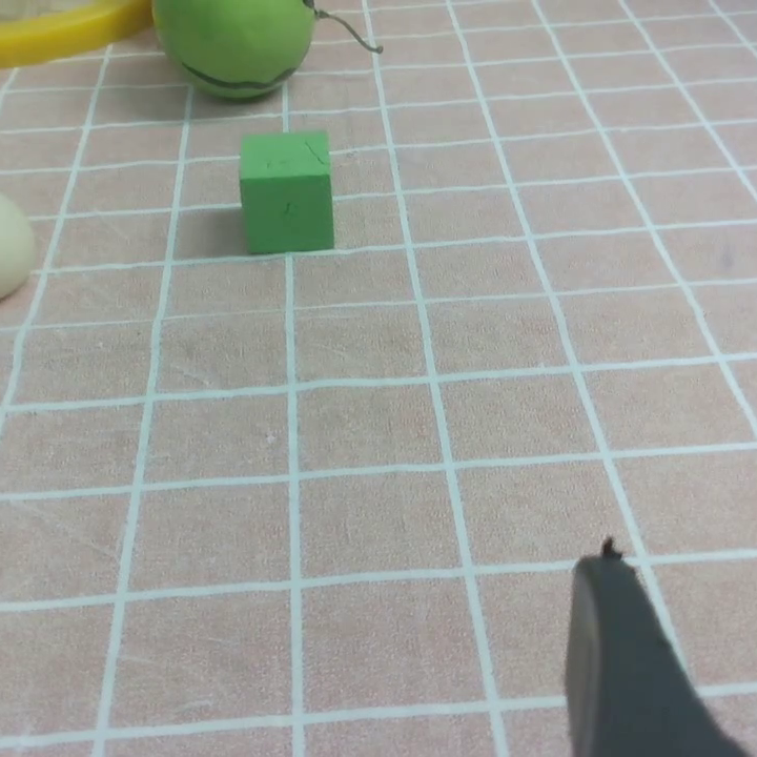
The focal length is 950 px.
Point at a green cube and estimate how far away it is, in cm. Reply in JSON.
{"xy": [285, 191], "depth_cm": 36.6}
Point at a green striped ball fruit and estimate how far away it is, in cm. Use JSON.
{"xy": [233, 42], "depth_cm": 44.0}
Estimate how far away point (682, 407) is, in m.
0.312
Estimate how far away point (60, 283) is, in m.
0.376
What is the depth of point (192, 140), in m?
0.453
